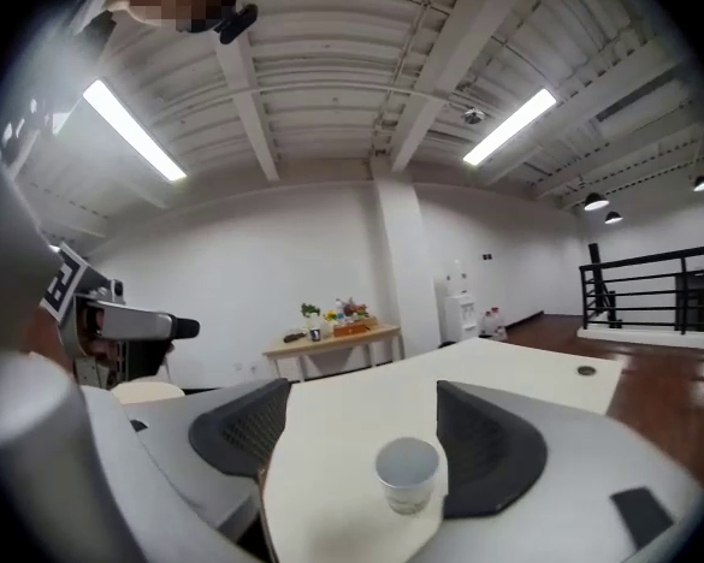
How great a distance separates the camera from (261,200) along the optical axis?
227.3 cm

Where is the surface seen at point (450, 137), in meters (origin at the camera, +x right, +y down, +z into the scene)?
(1.399, -2.126, 2.063)

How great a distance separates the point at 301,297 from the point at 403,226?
1620mm

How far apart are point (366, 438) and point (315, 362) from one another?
2.084 m

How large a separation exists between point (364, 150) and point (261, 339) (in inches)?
115.53

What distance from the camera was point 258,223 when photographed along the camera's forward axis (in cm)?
224.0

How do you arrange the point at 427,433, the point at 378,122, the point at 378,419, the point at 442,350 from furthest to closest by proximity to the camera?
the point at 378,122 > the point at 442,350 > the point at 378,419 > the point at 427,433

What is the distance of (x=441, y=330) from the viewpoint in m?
2.501

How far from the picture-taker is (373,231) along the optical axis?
249.5 centimetres

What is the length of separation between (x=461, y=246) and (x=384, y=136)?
2.084m

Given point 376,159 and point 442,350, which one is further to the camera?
point 376,159

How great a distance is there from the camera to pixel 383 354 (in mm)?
2315

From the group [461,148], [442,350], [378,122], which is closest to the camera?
[442,350]

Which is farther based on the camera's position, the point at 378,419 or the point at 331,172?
the point at 331,172

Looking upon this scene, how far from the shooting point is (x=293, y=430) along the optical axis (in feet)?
1.103

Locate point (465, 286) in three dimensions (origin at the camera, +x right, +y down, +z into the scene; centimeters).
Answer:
(151.9, 6.2, 219.1)

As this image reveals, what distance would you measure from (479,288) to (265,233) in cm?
347.0

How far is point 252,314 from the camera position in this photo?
213.5 centimetres

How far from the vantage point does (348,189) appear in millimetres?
2489

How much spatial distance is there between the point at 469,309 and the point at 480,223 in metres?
1.904

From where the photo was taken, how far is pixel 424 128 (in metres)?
1.557

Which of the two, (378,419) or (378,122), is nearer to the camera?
(378,419)

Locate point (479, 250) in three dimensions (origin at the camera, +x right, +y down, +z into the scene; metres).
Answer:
(2.283, -0.577, 2.830)
